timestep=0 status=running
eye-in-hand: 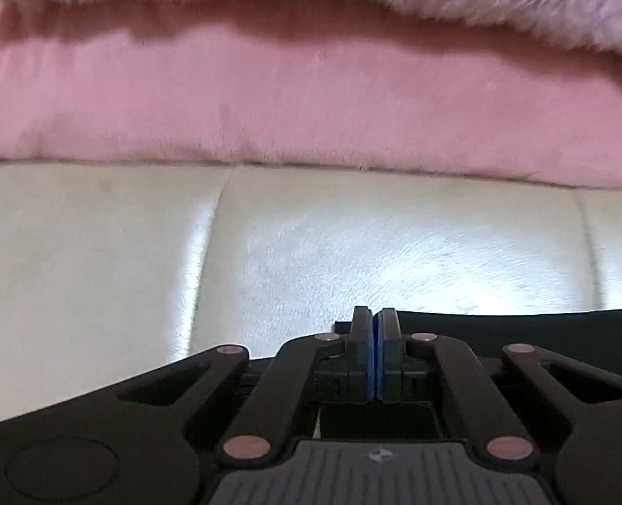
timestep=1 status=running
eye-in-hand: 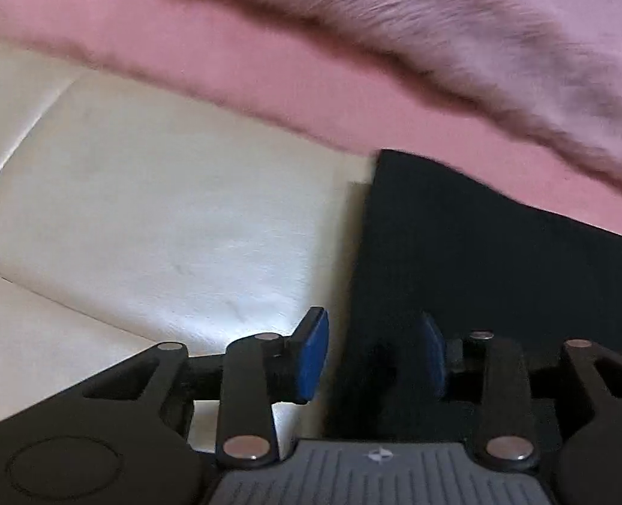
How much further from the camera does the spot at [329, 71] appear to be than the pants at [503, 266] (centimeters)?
Looks like 7.1 cm.

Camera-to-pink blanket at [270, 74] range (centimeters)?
Around 28.7 cm.

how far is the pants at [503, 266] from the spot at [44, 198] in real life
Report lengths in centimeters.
Roughly 25.0 cm.

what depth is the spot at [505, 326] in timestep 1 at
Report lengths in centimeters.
20.5 cm or so.

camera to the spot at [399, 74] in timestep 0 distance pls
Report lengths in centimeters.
Close to 20.2 cm.

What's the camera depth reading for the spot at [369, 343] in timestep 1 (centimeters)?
About 18.4 cm from the camera.

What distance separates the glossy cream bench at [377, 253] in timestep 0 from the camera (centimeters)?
Roughly 19.8 cm.

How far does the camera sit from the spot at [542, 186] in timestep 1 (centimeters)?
I'd estimate 32.6 cm.

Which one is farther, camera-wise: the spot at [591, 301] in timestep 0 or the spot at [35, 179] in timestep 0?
The spot at [35, 179] in timestep 0 is further away.

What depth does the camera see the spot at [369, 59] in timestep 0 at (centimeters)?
About 20.2 cm.

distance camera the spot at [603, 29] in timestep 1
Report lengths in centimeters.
Somewhere near 31.3 cm.

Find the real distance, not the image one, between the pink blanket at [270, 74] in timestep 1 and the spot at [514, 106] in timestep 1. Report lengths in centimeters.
Somewhere around 18.7 cm.

